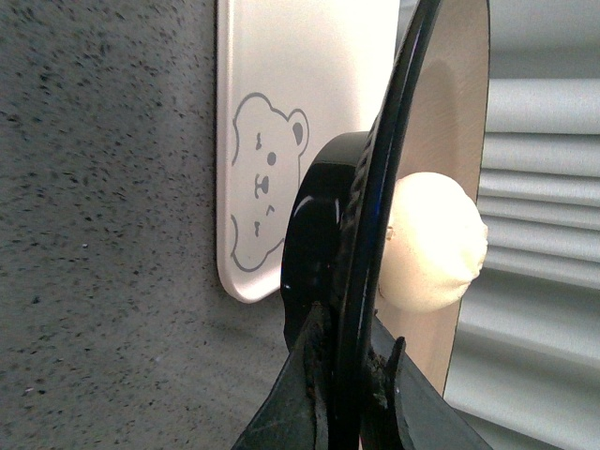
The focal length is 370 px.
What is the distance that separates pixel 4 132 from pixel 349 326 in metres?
0.122

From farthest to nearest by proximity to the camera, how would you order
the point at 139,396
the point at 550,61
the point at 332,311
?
1. the point at 550,61
2. the point at 139,396
3. the point at 332,311

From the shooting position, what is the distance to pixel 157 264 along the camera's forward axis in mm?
180

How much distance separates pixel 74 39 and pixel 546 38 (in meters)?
0.424

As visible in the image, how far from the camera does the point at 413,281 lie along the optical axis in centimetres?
13.3

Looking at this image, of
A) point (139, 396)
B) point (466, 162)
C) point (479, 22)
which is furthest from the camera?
point (466, 162)

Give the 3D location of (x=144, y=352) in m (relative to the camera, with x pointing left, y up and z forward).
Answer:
(0.076, -0.060, 0.181)

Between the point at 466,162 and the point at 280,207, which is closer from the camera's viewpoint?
the point at 466,162

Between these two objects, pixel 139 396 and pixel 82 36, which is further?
pixel 139 396

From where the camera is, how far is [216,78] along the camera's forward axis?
0.195 metres

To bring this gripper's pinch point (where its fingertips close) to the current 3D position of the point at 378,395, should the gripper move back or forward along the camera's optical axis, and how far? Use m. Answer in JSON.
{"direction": "back", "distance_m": 0.028}

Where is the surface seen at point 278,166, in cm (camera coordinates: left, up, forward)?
(1.5, 4.3, 25.4)

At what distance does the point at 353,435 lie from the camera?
72 mm

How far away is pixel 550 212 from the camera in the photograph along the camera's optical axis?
14.46 inches

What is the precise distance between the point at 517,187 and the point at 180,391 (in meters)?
0.358

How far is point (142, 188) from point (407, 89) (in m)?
0.132

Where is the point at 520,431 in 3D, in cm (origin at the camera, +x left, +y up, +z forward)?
(-24.8, -22.8, 41.6)

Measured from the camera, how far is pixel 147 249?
17.3cm

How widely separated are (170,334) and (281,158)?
0.131 meters

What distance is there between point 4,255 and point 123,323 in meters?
0.060

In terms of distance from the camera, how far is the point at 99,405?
16.2 centimetres

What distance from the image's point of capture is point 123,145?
0.505 feet

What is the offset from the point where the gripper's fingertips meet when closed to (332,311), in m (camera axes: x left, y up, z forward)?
(0.000, 0.003, -0.013)

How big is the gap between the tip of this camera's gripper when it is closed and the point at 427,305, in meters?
0.056

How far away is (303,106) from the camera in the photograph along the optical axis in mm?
273

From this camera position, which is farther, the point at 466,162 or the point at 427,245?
the point at 466,162

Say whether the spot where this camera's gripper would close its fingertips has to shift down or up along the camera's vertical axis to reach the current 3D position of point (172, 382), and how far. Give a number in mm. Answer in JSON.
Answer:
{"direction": "down", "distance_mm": 61}
